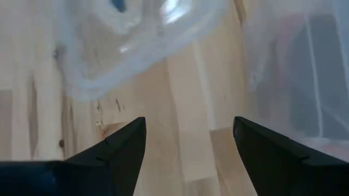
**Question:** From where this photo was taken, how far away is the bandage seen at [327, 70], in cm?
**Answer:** 25.2

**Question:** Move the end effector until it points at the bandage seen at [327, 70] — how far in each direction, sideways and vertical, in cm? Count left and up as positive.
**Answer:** [-20.9, 0.3]

